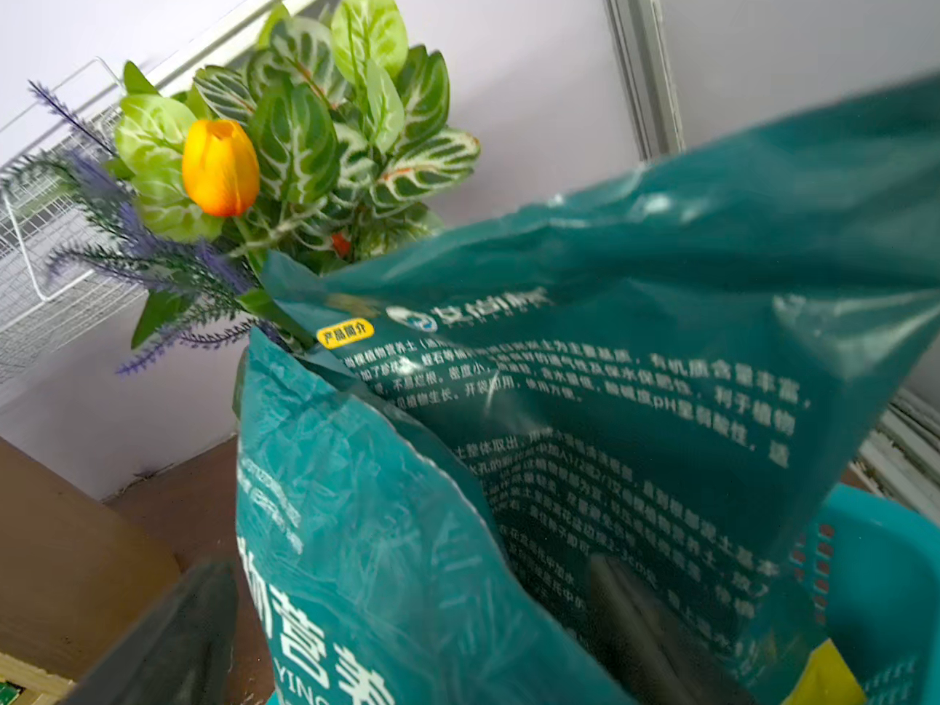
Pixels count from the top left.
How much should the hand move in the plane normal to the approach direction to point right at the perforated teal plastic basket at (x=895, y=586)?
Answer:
0.210 m to the right / 0.105 m down
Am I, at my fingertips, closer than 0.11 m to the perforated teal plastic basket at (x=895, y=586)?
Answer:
no
